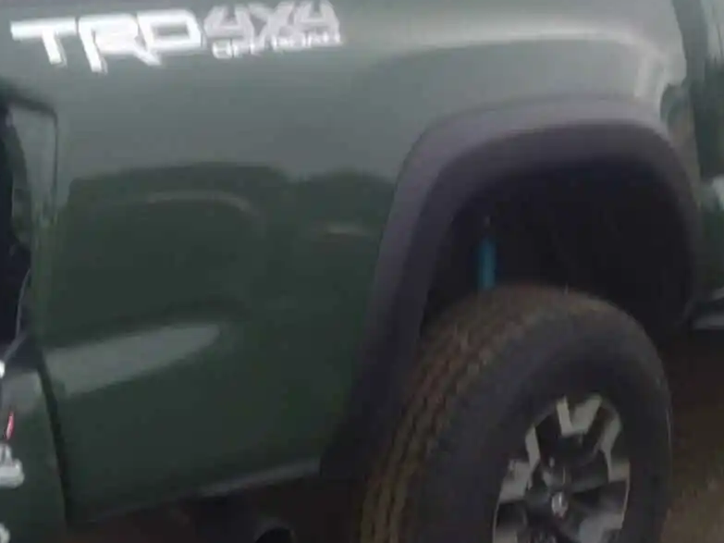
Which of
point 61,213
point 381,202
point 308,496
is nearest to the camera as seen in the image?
point 61,213

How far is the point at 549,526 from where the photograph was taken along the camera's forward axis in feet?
8.70

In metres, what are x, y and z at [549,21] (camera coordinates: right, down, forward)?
(0.38, -0.51, 2.62)

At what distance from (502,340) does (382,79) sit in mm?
559

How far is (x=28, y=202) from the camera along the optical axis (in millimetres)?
1919

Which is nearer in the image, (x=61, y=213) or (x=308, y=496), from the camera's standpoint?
(x=61, y=213)

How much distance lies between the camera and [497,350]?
246 cm

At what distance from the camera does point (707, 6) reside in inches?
116

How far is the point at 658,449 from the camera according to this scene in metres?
2.81

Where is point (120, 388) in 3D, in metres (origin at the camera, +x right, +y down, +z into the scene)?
(-0.37, 0.18, 2.01)

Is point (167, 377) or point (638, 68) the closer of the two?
point (167, 377)

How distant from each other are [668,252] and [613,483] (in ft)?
1.80

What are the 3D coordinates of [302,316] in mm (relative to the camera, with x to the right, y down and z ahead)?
(-98, 74, 2184)

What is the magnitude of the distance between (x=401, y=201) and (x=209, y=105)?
41 centimetres

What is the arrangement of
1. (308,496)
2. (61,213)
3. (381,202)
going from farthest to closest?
1. (308,496)
2. (381,202)
3. (61,213)

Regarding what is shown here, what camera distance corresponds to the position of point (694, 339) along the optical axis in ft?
14.7

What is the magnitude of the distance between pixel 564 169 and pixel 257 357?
88 cm

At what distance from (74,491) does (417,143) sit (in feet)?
2.71

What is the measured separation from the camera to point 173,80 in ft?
6.61

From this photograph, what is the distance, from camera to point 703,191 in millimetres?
2965

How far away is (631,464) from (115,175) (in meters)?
1.38

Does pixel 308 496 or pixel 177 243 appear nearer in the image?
pixel 177 243

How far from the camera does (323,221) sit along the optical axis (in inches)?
85.6
